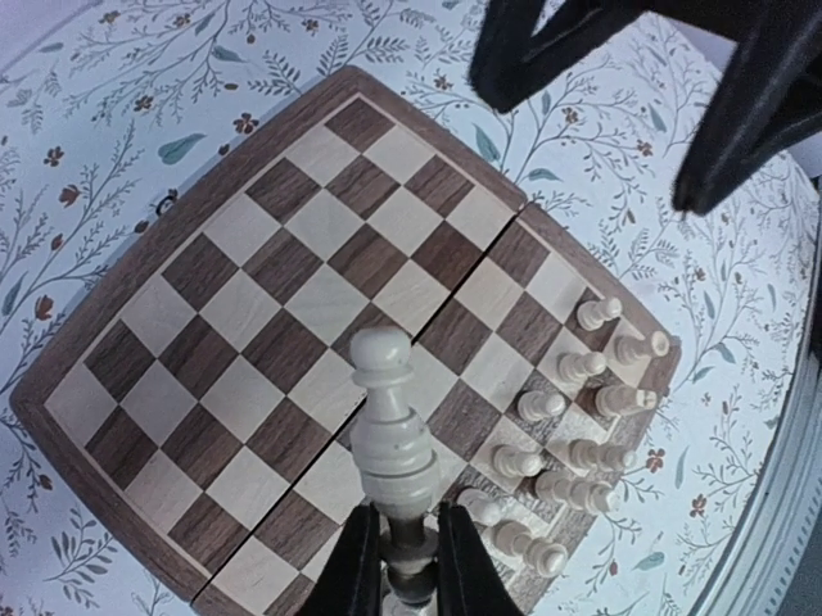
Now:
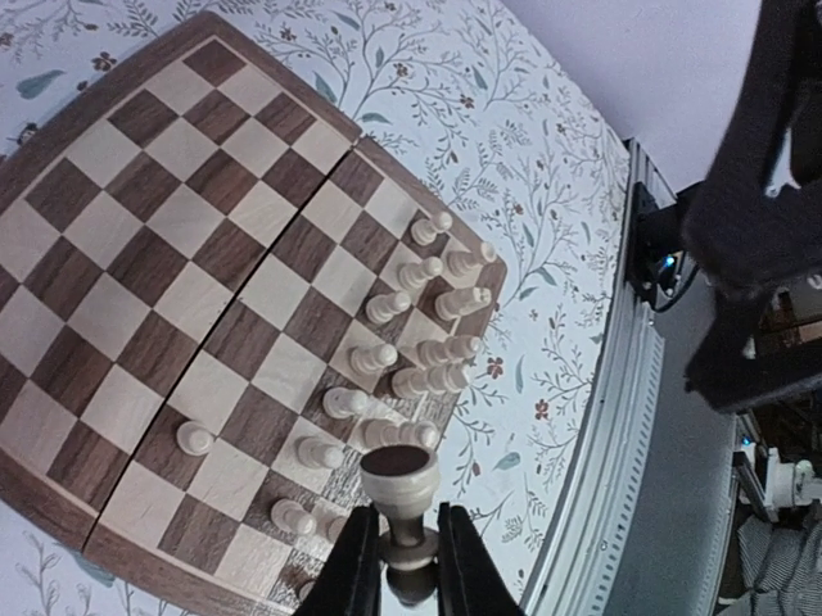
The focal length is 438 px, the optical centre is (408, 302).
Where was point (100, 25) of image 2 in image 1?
[241, 83]
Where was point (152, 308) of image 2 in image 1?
[286, 395]
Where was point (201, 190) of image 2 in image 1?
[343, 271]
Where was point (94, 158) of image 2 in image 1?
[231, 234]
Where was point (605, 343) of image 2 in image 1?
[779, 428]
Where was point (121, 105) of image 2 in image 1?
[259, 176]
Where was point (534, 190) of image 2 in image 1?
[718, 250]
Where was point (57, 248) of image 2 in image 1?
[193, 326]
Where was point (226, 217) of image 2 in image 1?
[370, 301]
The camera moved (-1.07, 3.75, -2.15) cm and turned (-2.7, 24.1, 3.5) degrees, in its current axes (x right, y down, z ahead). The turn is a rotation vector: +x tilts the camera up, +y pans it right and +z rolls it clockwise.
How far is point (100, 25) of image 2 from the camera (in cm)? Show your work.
In image 1: (241, 83)
Lens distortion: too large to triangulate
Depth by eye ~ 20.3 cm
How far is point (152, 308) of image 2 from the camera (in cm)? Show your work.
In image 1: (286, 395)
Lens distortion: too large to triangulate
Depth by eye ~ 17.8 cm
